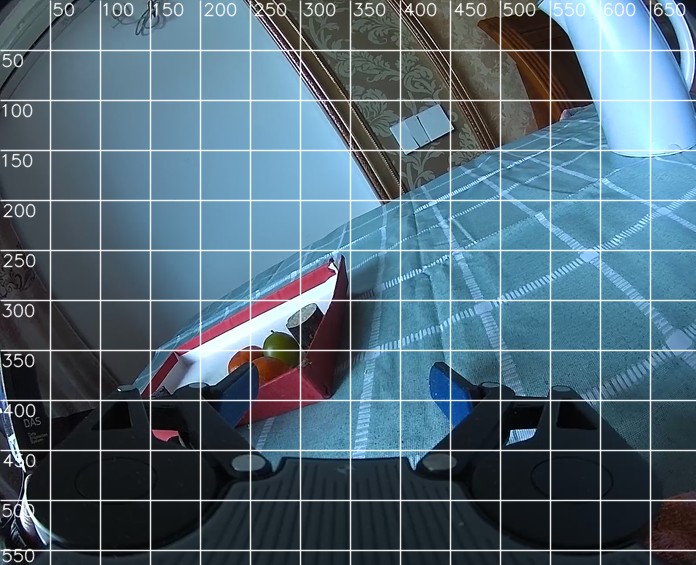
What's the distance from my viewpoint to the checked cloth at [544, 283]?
19.2 centimeters

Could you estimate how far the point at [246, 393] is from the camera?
11.6 centimeters

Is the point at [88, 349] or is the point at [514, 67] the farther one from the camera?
the point at [88, 349]

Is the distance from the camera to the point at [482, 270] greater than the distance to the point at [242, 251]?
no

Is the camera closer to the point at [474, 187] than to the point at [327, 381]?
no

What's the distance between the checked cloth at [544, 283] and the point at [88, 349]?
140.3 centimeters

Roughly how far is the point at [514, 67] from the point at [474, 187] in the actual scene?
79.5 centimeters

